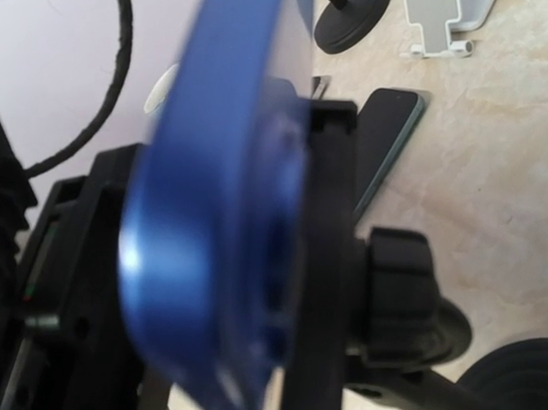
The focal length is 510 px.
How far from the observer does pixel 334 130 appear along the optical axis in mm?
112

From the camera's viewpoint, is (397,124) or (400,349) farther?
(397,124)

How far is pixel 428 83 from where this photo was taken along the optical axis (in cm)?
42.6

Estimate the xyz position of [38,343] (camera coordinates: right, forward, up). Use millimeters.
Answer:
(-72, 144, -43)

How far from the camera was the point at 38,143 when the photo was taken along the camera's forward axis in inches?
28.29

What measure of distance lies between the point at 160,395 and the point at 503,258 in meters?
0.218

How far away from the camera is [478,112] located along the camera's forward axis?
1.195ft

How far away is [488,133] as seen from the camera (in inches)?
13.70

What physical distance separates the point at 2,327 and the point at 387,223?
11.71 inches

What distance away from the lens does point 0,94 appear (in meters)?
0.675

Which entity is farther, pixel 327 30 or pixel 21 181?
pixel 327 30

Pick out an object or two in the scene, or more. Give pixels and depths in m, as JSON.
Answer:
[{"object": "black holder", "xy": [326, 256], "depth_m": 0.093}]

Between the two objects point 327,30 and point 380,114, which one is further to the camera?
point 327,30

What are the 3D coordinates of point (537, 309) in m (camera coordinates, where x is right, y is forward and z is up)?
(0.146, 0.261, -0.058)

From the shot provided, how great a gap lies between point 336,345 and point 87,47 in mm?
741

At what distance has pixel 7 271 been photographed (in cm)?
11.9

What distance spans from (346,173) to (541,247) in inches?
8.76

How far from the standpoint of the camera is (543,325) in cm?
25.4
